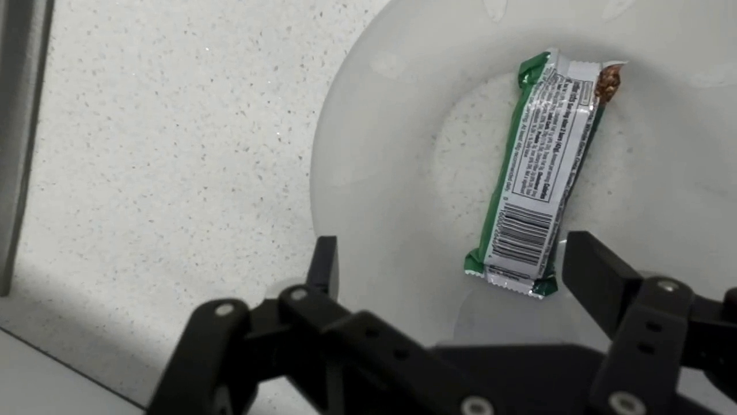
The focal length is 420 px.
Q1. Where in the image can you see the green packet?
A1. 532,178

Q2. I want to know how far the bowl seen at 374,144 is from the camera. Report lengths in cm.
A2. Looking through the camera, the bowl seen at 374,144 is about 21.2 cm away.

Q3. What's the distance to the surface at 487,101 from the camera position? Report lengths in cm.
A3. The distance between the lens and the surface at 487,101 is 23.8 cm.

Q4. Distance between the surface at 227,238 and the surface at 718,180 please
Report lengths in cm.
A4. The Euclidean distance from the surface at 227,238 to the surface at 718,180 measures 30.1 cm.

